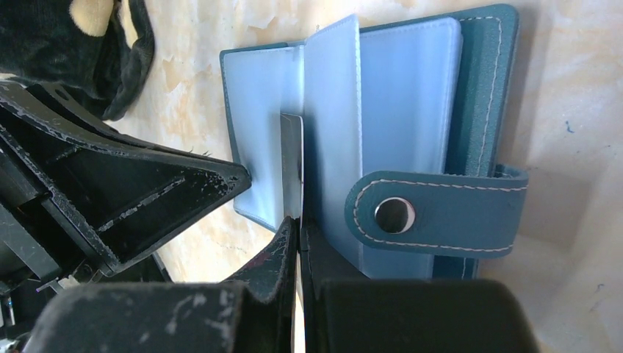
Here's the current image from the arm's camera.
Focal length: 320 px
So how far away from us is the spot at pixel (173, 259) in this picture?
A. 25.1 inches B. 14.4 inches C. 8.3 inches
B
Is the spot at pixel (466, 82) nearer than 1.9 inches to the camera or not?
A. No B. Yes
A
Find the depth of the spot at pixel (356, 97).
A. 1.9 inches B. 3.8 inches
B
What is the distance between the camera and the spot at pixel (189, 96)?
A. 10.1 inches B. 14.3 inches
A
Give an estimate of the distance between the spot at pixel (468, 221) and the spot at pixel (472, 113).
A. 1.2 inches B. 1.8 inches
A
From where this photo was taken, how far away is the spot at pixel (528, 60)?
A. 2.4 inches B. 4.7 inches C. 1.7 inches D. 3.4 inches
D
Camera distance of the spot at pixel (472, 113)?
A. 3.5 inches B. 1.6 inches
A
